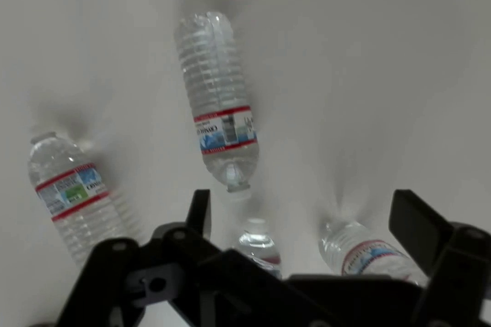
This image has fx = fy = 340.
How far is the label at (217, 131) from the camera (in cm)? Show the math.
Actual size ≈ 5.9 cm
Edges: (198, 136), (252, 124)
Apparent size = sqrt((252 - 198)^2 + (136 - 124)^2) = 55 px
Distance = focal length * actual size / apparent size = 340 * 5.9 / 55 = 36.5 cm
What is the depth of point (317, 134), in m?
0.41
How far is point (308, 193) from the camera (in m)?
0.41
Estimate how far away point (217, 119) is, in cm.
34.8
